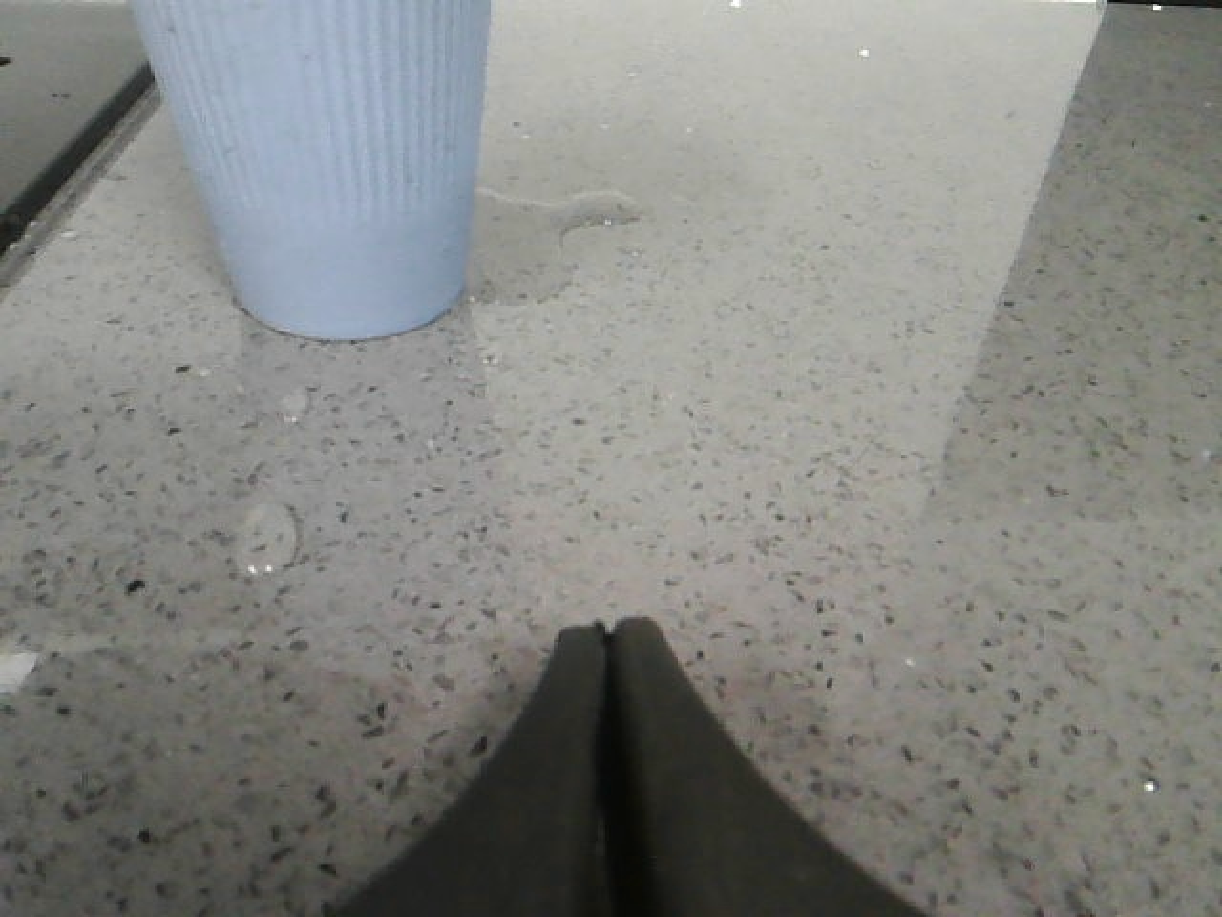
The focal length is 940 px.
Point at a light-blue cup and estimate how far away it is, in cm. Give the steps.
Pixel: (325, 113)
Opposite edges: (191, 170), (476, 170)
Size in pixels = 476 - 191 = 285 px
True size ~ 5.8 cm
Depth = focal length * true size / size in pixels = 940 * 5.8 / 285 = 19.1 cm
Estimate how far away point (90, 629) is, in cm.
16.0
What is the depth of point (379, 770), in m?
0.145
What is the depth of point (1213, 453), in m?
0.228
